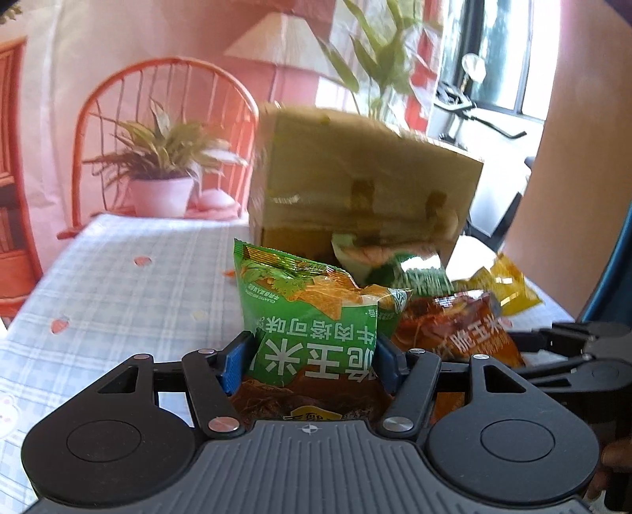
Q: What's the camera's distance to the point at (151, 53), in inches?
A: 14.8
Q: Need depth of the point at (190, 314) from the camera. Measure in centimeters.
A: 30.2
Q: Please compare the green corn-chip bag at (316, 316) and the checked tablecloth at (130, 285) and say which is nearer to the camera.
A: green corn-chip bag
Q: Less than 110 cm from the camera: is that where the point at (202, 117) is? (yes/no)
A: yes
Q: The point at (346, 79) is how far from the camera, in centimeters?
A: 58.5
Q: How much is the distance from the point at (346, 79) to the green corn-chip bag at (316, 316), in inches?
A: 25.6
